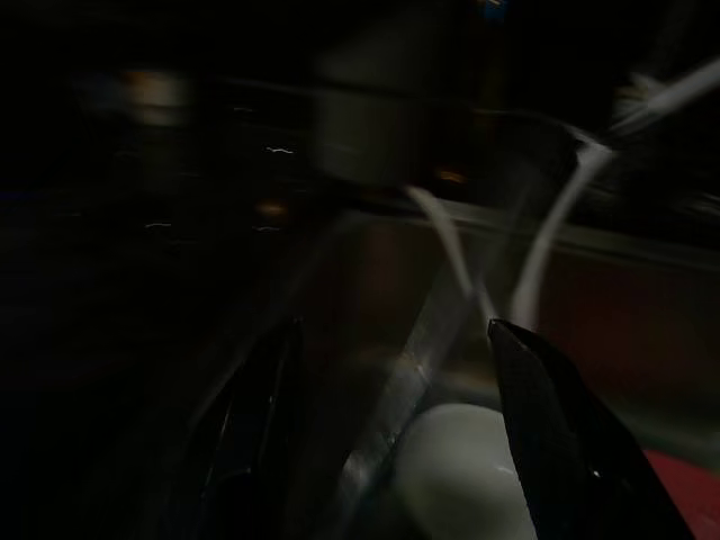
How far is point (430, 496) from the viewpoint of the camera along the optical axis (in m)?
0.376

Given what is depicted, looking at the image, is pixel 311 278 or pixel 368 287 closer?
pixel 311 278

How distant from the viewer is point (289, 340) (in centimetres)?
9.6

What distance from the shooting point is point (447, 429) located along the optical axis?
0.413 meters

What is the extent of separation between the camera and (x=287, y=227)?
0.351m

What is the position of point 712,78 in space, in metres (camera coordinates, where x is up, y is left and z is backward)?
(0.126, -0.241, -0.308)

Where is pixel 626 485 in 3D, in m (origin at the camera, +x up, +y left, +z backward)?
(-0.032, -0.039, -0.066)

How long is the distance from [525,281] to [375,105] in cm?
19.4

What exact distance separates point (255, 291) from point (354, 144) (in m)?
0.191

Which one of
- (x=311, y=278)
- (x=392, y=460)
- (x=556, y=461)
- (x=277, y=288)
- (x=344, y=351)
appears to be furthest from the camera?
(x=344, y=351)

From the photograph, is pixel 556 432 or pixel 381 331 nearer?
pixel 556 432

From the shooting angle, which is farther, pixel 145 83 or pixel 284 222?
pixel 145 83

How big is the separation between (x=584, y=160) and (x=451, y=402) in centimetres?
26.8

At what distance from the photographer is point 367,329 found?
1.542ft

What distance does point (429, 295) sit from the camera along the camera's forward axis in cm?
46.1

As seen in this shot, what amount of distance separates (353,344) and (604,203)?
286 millimetres

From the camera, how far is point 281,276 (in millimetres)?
304

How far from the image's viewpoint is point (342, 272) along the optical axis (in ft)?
1.355

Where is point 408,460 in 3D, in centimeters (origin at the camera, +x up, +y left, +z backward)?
(-17.5, -4.4, -40.0)

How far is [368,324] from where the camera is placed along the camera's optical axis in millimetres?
468

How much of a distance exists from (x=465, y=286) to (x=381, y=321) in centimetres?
9.2

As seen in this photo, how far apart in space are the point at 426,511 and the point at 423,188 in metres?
0.289

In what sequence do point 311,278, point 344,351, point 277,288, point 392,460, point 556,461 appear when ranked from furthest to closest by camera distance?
point 344,351 > point 392,460 > point 311,278 > point 277,288 > point 556,461
